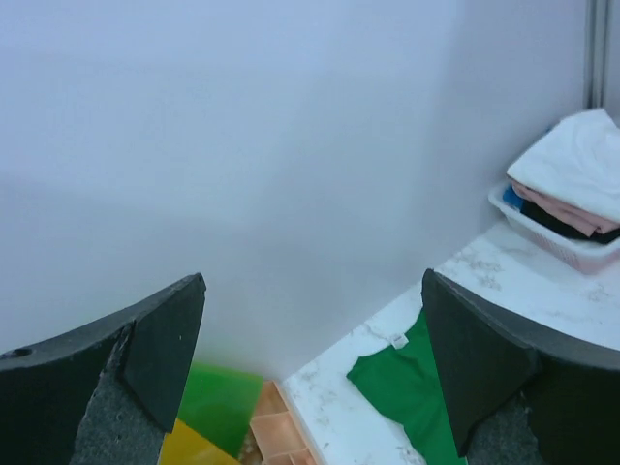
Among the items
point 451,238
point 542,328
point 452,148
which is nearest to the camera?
point 542,328

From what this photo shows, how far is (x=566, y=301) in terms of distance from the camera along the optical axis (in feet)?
2.166

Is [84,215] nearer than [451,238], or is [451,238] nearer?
[84,215]

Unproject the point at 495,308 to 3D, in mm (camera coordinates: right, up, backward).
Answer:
(49, -20, -104)

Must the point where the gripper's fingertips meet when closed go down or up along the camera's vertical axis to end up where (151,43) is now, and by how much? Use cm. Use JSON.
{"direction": "up", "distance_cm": 23.5}

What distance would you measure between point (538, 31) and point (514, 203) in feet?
1.028

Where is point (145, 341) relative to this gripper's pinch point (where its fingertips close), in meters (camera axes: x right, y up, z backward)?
(-0.042, -0.009, 0.051)

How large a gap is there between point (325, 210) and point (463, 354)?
0.545 meters

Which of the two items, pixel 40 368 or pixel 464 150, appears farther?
pixel 464 150

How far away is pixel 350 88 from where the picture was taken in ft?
1.841

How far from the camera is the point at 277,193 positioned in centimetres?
59.1

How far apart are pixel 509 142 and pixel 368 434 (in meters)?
0.624

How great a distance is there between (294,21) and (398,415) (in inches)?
24.25

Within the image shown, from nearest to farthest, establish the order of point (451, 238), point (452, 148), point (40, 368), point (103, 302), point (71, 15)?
point (40, 368) < point (71, 15) < point (103, 302) < point (452, 148) < point (451, 238)

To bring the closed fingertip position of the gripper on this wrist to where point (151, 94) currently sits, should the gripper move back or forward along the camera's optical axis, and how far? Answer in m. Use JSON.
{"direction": "forward", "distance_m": 0.302}

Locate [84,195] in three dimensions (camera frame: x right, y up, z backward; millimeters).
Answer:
(-289, 49, -471)

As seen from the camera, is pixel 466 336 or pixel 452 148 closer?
pixel 466 336

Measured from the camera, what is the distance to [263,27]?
471 mm

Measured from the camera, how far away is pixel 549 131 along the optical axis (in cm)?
74.3

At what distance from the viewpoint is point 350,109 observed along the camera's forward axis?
22.76 inches

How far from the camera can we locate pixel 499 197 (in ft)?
2.519

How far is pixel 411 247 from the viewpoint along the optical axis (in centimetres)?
78.9

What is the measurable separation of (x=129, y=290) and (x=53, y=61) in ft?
1.017

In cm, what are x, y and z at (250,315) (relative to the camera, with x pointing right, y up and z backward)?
(-11.7, -14.6, -68.4)

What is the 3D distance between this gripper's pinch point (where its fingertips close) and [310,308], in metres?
0.608

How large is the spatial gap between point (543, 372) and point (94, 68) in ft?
1.623

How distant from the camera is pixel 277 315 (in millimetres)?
713
